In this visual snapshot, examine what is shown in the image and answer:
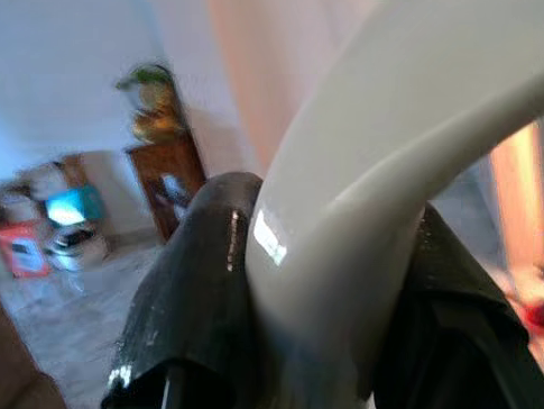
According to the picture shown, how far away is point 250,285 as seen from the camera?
0.202 ft

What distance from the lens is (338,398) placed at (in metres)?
0.07

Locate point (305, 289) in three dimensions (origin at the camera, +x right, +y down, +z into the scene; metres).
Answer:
(0.004, 0.010, 0.056)

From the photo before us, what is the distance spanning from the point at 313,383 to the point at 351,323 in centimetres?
1.2

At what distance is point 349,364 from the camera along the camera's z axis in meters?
0.06

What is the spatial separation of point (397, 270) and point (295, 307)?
0.044 ft

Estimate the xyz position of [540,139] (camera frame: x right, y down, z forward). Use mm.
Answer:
(458, -111, 798)

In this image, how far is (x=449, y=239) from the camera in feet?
0.24

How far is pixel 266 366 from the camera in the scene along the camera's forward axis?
6.4cm

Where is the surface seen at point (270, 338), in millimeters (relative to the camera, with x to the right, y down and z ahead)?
(0, 18, 61)

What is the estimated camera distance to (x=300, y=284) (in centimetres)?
5.6

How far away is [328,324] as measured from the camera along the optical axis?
0.06 m

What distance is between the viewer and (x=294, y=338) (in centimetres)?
6.0

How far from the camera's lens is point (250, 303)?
0.06m
